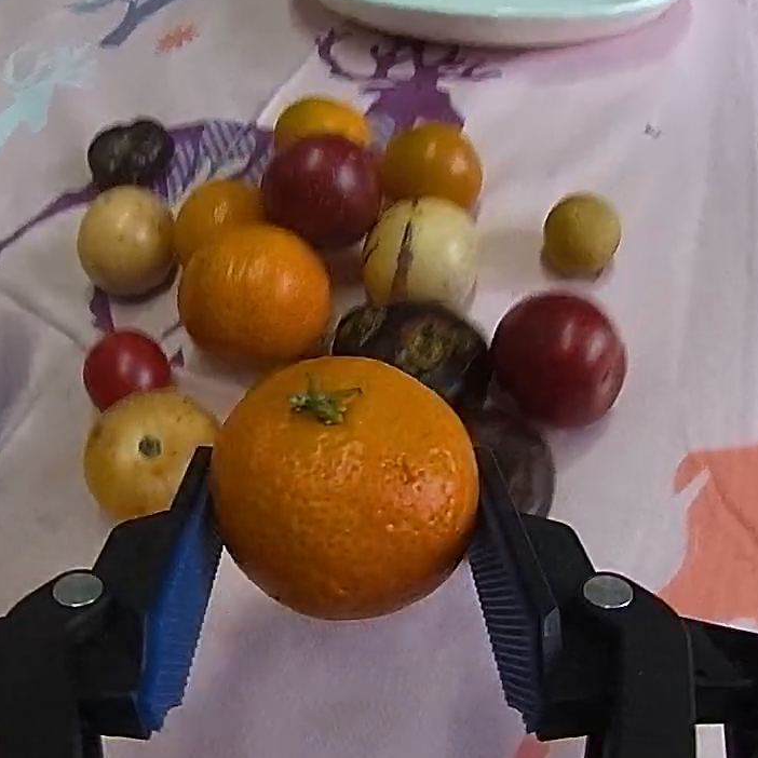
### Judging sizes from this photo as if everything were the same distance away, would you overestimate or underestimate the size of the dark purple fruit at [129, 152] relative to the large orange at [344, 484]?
underestimate

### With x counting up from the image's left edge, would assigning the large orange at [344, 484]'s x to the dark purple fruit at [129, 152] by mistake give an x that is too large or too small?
too large

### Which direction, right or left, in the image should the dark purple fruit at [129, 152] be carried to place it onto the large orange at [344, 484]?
right

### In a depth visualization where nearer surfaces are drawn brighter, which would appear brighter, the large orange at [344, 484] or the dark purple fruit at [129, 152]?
the large orange

